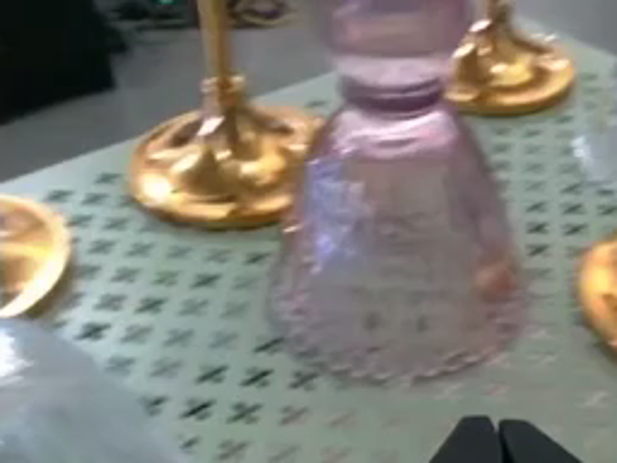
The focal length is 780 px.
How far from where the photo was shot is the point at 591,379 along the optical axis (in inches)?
6.71

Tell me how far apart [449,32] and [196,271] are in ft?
0.32

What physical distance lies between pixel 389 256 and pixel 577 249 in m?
0.07

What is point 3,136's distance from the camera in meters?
2.38

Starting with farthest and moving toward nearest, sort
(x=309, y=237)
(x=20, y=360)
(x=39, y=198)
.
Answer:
(x=39, y=198) → (x=309, y=237) → (x=20, y=360)

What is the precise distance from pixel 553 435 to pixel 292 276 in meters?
0.07

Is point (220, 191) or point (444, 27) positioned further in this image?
point (220, 191)

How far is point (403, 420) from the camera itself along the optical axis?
0.546 ft

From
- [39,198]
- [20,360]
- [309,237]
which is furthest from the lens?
[39,198]

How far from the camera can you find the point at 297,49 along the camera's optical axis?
8.838ft

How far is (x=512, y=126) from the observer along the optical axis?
0.27 metres

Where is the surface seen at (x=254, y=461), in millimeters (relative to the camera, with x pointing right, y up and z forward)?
(-11, -48, 162)

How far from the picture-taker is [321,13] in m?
0.16

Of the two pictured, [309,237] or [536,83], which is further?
[536,83]

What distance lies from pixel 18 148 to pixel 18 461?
2.34 m

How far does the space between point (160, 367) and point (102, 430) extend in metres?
0.06

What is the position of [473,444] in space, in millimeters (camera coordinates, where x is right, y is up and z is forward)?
(20, -26, 92)

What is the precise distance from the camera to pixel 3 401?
0.12 metres

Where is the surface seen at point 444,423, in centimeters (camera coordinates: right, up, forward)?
(3.0, -4.2, 16.5)

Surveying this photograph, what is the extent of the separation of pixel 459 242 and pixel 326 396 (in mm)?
46

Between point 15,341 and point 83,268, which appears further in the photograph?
point 83,268

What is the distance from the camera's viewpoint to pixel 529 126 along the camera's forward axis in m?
0.27

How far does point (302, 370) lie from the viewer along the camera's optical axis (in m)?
0.18
